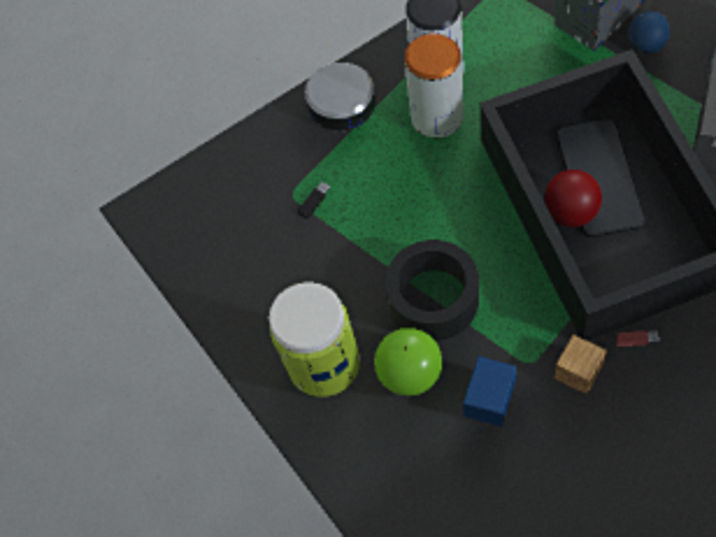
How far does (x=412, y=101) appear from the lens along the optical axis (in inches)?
49.28

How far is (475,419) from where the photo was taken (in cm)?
111.5

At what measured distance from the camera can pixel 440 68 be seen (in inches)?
46.95

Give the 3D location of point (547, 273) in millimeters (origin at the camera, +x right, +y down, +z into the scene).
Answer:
(221, 5, 1189)

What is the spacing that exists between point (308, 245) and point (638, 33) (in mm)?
493

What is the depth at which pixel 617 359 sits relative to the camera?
1.130m

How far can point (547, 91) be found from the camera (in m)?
1.225

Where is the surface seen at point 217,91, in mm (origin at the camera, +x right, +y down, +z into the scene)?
(-298, -379, 2311)

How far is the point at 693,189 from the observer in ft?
3.806

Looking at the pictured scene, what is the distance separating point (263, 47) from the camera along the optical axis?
235.6 cm

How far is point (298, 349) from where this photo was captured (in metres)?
1.041

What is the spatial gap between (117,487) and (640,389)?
44.32 inches

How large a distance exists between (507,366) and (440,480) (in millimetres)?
142

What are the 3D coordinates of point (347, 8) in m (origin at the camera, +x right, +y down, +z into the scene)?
(-0.018, -0.583, 2.385)

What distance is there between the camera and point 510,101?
1.219 metres
